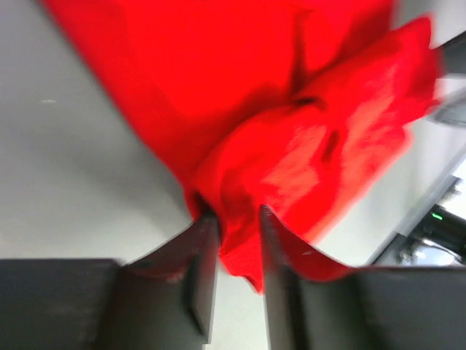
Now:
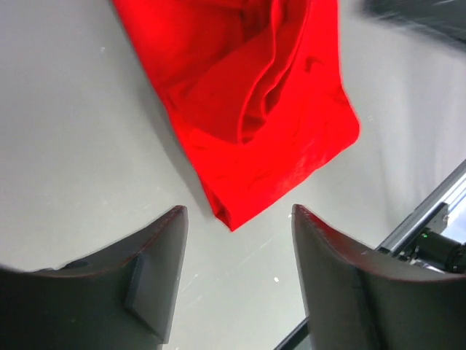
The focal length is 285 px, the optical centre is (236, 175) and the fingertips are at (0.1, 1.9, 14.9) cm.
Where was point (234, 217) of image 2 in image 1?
[256, 279]
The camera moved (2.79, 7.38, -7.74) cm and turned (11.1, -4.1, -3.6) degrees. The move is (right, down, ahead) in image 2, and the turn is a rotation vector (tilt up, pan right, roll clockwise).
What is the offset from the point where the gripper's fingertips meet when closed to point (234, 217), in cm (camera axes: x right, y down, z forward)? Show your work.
Same point in image 1: (256, 279)
Lens distortion: small
Corrected for the turn = (256, 279) rotated by (-11.1, 4.1, 3.6) degrees = (271, 350)
Parallax in y = 350 - 217 = 133 px
Pixels from centre = 350 - 175 = 175 px
Depth = (focal length * move down - pixels from centre * move ahead) / parallax = (285 * 7.38 - 175 * (-7.74)) / 133 = (2103.3 - (-1354.5)) / 133 = 3457.8 / 133 = 26.0 cm
Right of the camera = (x - centre x) * depth / focal length = (234 - 236) * 26.0 / 285 = -0.2 cm
Down from the camera = (y - centre y) * depth / focal length = (217 - 175) * 26.0 / 285 = 3.8 cm
From the fingertips = (right, down, depth) - fingertips = (-0.2, 3.8, 26.0) - (0.1, 1.9, 14.9) = (-0.3, 1.9, 11.1) cm
Between the fingers? no
